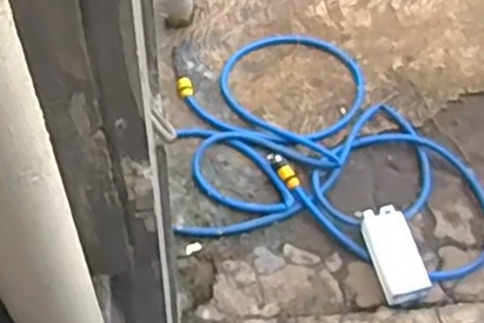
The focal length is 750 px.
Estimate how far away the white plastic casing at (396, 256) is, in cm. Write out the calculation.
Endpoints: (377, 209), (413, 304)
Real span ≈ 22.6 cm
Apparent span = √((413 - 377)² + (304 - 209)²) = 102 px
Depth = focal length · real span / apparent span = 750 · 22.6 / 102 = 166.2 cm
